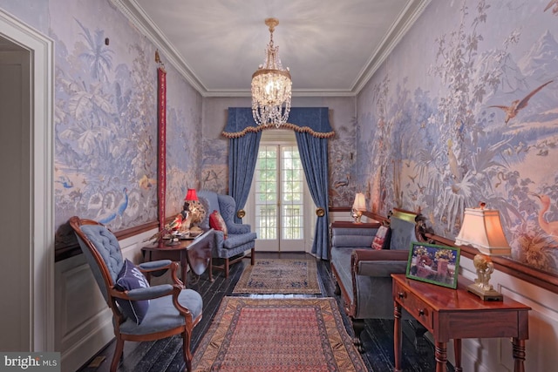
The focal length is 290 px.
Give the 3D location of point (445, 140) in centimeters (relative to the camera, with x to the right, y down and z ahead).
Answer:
(144, -39, 252)

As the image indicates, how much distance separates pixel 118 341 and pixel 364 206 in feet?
12.5

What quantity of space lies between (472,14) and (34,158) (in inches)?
128

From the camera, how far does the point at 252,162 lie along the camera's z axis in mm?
5824

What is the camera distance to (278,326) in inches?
114

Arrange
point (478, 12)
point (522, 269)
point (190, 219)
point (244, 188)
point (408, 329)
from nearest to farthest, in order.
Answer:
point (522, 269), point (478, 12), point (408, 329), point (190, 219), point (244, 188)

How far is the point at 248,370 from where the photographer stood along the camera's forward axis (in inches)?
87.4

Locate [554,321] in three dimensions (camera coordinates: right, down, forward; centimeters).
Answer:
(142, 70, 150)

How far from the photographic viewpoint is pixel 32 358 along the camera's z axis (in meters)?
1.92

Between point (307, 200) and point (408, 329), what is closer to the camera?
point (408, 329)

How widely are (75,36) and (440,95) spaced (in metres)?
3.08

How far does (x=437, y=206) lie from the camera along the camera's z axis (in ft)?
8.78

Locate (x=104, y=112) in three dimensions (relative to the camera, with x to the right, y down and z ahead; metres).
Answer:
(-1.58, -0.66, 2.65)

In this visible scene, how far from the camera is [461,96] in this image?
2.28 meters

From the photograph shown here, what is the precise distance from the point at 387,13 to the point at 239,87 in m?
3.13

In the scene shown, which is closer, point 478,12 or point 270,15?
point 478,12

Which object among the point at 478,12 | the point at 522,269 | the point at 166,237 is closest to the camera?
the point at 522,269

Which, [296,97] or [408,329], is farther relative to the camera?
[296,97]

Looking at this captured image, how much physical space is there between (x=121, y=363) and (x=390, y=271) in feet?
7.42

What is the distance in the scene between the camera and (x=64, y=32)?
7.19 feet

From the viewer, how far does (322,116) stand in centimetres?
579

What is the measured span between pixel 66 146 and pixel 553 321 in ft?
10.7

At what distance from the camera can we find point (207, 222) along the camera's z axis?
4.77 m
